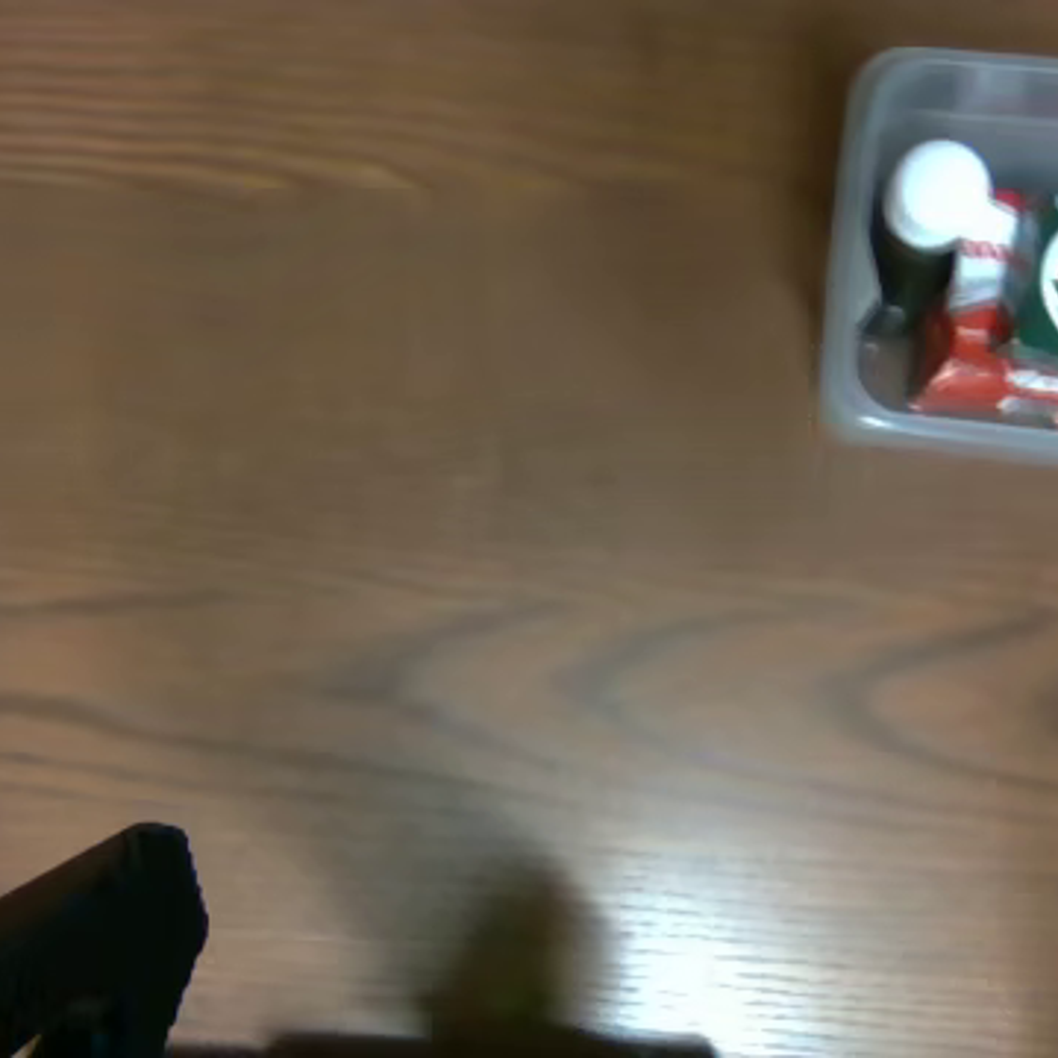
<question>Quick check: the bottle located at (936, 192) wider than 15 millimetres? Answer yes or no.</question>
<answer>Yes.</answer>
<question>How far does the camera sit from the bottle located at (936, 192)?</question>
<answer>30.4 centimetres.</answer>
